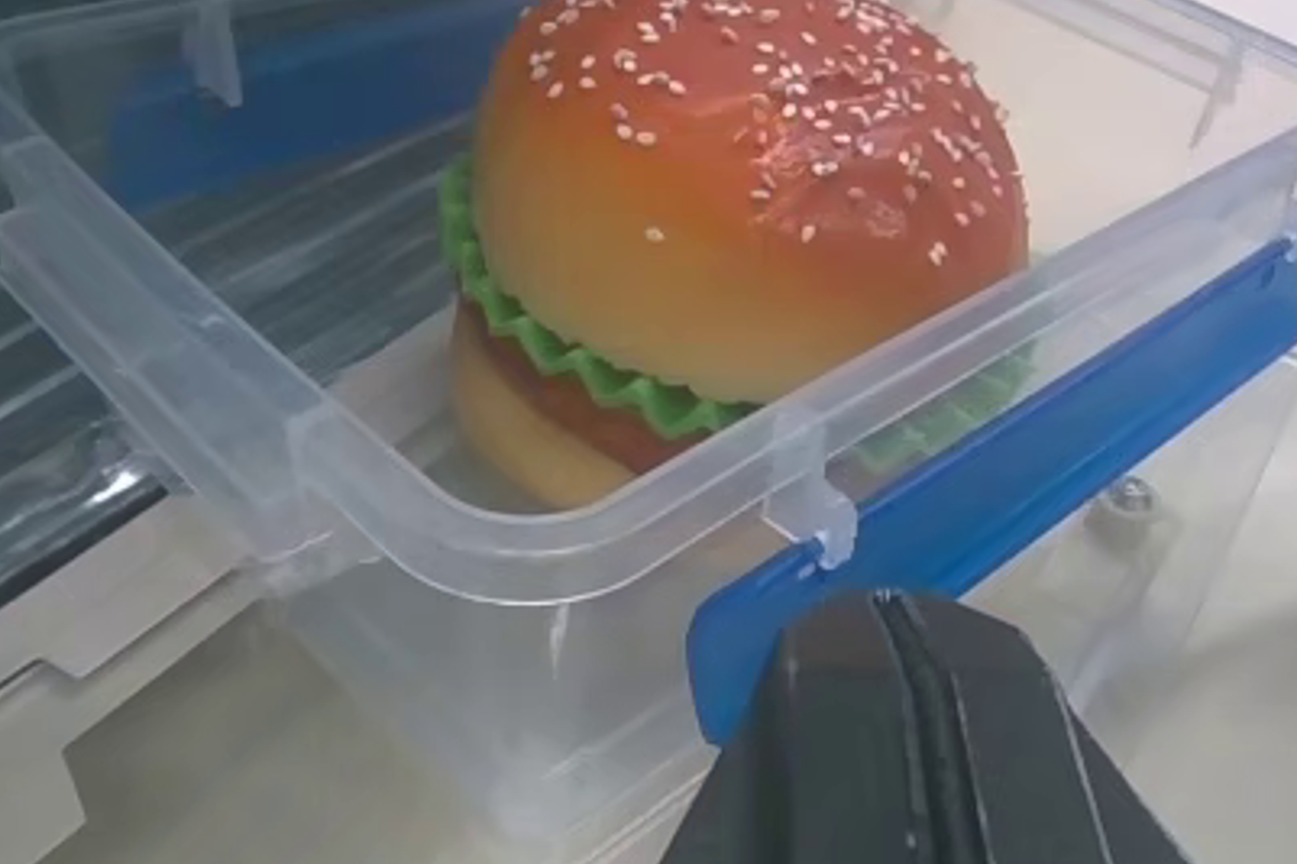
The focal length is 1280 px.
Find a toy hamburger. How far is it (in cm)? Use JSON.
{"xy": [739, 176], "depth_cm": 17.3}
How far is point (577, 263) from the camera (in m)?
0.179
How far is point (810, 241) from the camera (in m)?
0.173
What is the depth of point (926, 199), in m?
0.180
